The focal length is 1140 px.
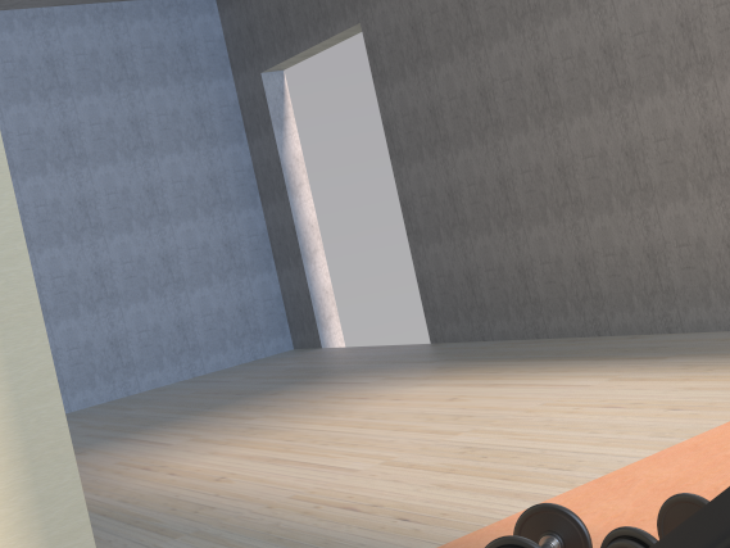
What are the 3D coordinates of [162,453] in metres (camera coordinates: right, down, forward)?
(-0.92, 0.82, 5.30)

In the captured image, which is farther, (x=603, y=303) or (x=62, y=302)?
(x=62, y=302)

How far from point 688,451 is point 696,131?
2180 millimetres

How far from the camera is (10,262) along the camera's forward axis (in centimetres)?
257

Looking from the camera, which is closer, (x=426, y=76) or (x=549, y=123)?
(x=549, y=123)

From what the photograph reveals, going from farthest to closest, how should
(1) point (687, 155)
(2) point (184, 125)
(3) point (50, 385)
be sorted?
(2) point (184, 125) > (1) point (687, 155) > (3) point (50, 385)

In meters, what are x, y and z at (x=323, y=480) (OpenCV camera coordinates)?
(-0.14, 0.71, 3.94)

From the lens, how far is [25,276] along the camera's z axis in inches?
102

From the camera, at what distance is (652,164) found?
17.2 feet

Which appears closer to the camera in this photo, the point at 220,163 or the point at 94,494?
the point at 94,494

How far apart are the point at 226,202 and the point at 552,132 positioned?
3.45 metres

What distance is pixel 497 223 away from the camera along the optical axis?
6.33 metres

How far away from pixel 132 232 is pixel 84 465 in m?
2.99

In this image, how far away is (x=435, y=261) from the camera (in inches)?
273

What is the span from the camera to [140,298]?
820 centimetres

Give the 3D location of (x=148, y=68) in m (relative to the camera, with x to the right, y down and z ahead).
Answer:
(-1.57, -1.50, 8.36)

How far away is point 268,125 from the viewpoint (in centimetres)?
837

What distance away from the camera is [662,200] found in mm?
5242

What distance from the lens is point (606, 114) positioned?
543cm

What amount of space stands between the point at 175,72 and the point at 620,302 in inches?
166

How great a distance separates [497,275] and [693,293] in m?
1.46

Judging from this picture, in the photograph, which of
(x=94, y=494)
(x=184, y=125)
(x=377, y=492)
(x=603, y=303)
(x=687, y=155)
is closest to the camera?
(x=377, y=492)

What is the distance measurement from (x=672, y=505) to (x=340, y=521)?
1304 millimetres
